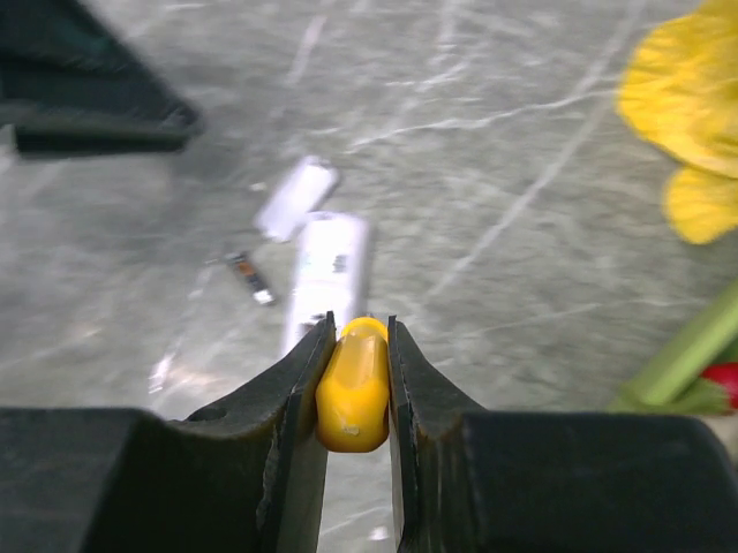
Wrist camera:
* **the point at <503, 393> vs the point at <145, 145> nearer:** the point at <145, 145>
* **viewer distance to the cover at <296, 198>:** 31.1 cm
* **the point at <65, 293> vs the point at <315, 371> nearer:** the point at <315, 371>
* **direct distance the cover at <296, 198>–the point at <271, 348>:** 10.3 cm
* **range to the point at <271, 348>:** 30.4 cm
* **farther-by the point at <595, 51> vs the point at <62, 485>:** 29.5 cm
